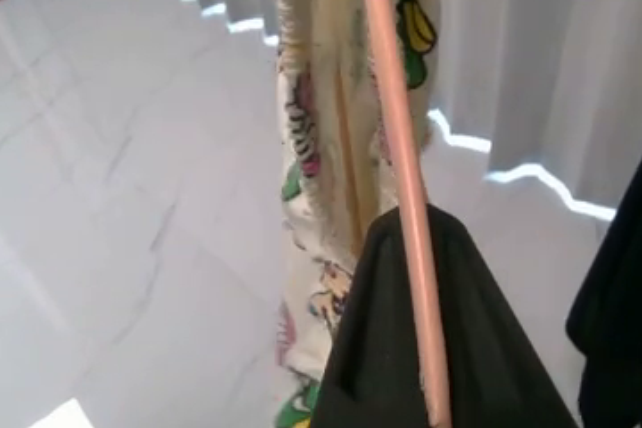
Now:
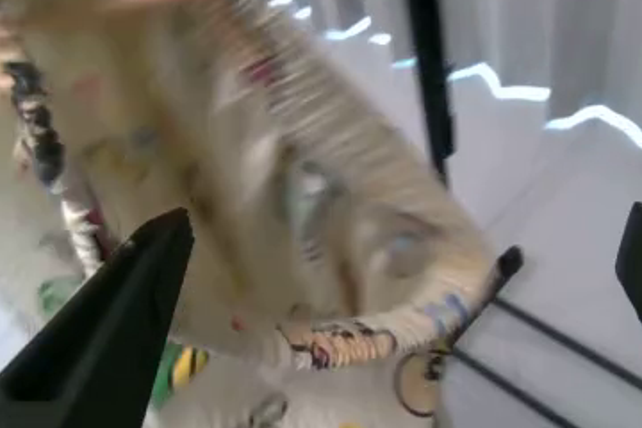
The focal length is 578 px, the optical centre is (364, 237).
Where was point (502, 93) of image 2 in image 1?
[451, 140]
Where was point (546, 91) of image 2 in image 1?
[489, 145]
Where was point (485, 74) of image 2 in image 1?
[439, 120]
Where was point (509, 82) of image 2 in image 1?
[458, 131]
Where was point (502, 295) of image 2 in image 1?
hidden
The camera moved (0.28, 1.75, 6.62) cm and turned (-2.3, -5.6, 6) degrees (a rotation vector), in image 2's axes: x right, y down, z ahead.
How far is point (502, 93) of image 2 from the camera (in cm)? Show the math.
Match in image 1: (451, 140)
Lens distortion: small
Corrected for the turn = (451, 140) rotated by (2.3, 5.6, -6) degrees = (498, 102)
Parallax in y = 102 - 93 = 9 px, too small to triangulate
Depth: about 157.9 cm
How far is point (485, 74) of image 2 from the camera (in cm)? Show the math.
Match in image 1: (439, 120)
Lens distortion: small
Corrected for the turn = (439, 120) rotated by (2.3, 5.6, -6) degrees = (484, 83)
Parallax in y = 83 - 74 = 9 px, too small to triangulate
Depth: about 162.6 cm
